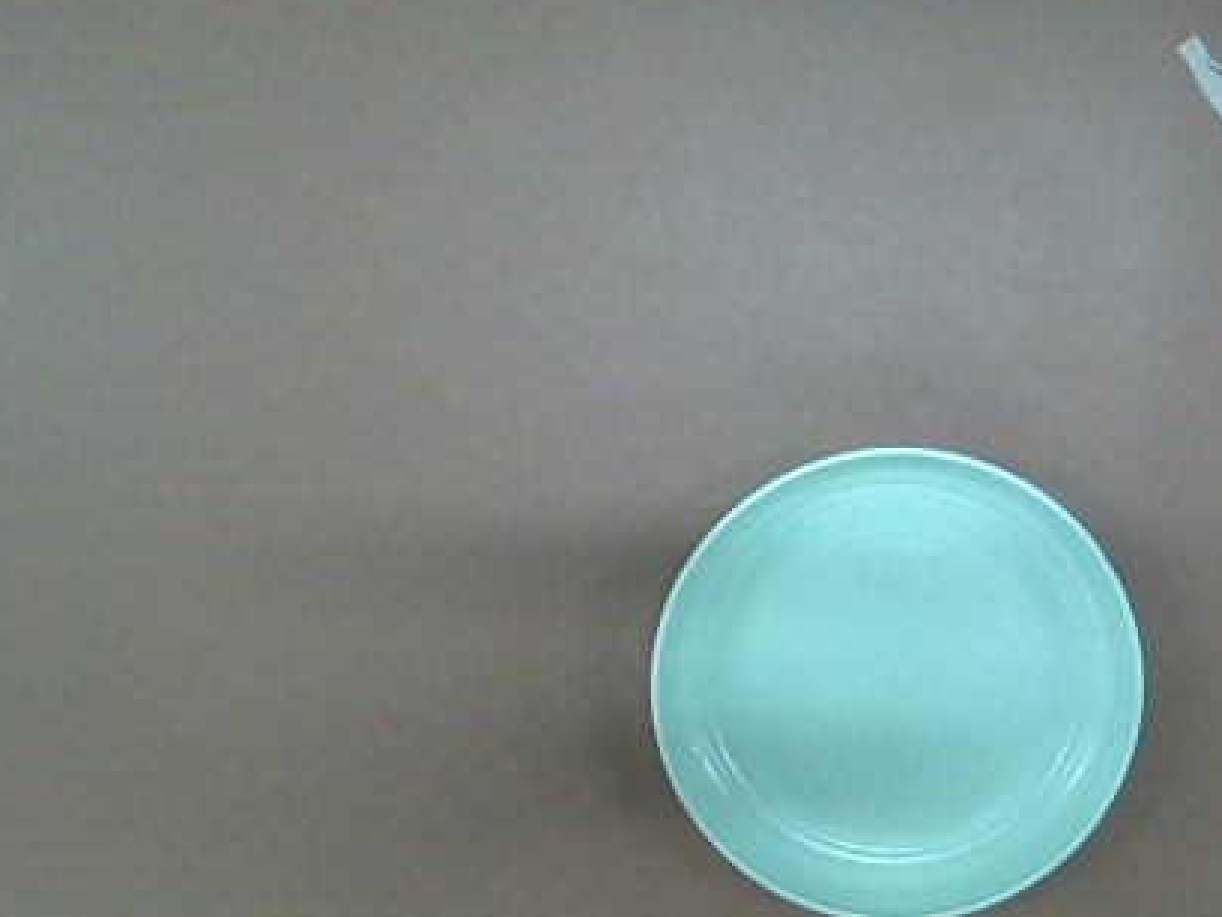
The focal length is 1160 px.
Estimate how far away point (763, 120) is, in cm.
45.4
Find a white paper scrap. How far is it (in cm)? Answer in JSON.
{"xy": [1208, 70], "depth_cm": 44.8}
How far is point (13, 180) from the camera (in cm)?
46.3
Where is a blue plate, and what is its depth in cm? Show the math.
Position in the image: (903, 667)
Edge pixels: (652, 685), (1142, 685)
Apparent span = 1142 − 652 = 490 px
Real span ≈ 19.7 cm
Depth = focal length × real span ÷ apparent span = 1160 × 19.7 ÷ 490 = 46.6 cm
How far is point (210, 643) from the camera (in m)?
0.491
